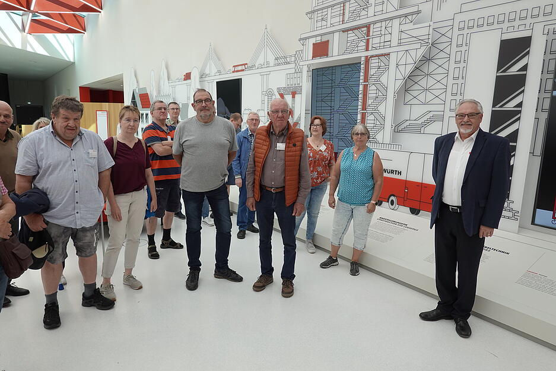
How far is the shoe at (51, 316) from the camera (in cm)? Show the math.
Edges: (52, 302), (52, 329)
Physical size across the line of sight ≈ 21.7 cm
Size in the image = 329 − 302 = 27 px
Focal length ≈ 370 px
Depth = focal length × physical size / size in the image = 370 × 21.7 / 27 = 297.4 cm
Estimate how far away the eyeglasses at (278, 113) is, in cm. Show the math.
Edges: (268, 112), (290, 113)
Physical size across the line of sight ≈ 18.7 cm
Size in the image = √((290 − 268)² + (113 − 112)²) = 22 px
Depth = focal length × physical size / size in the image = 370 × 18.7 / 22 = 314.5 cm
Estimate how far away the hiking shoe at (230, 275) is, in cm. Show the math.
Edges: (214, 271), (243, 277)
Physical size across the line of sight ≈ 29.3 cm
Size in the image = √((243 − 214)² + (277 − 271)²) = 30 px
Depth = focal length × physical size / size in the image = 370 × 29.3 / 30 = 361.4 cm
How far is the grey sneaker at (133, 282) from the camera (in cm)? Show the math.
Edges: (123, 277), (142, 287)
Physical size across the line of sight ≈ 20.7 cm
Size in the image = √((142 − 123)² + (287 − 277)²) = 21 px
Depth = focal length × physical size / size in the image = 370 × 20.7 / 21 = 364.7 cm
